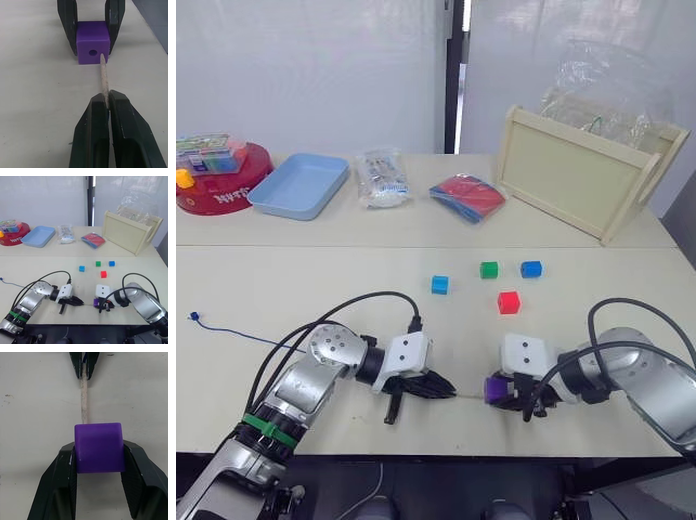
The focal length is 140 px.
Question: is the surface at <63, 91> nearer to camera compared to the surface at <31, 56>
(yes/no)
Answer: yes

Question: Which is the far one, the block at <93, 42> or the surface at <71, 56>?
Answer: surface at <71, 56>

Question: what is distance of the surface at <160, 138> to the camera
Report lengths in m. Roughly is fine.
Answer: 0.09

Question: How far into the scene is the surface at <85, 46>, counting from the camera, in m? Roughly is fine.
Answer: 0.12

Question: How far into the scene is the surface at <19, 112>, counting from the camera, in m? Roughly is fine.
Answer: 0.11

Question: what is distance of the surface at <142, 94> to the camera
Report lengths in m. Roughly is fine.
Answer: 0.11

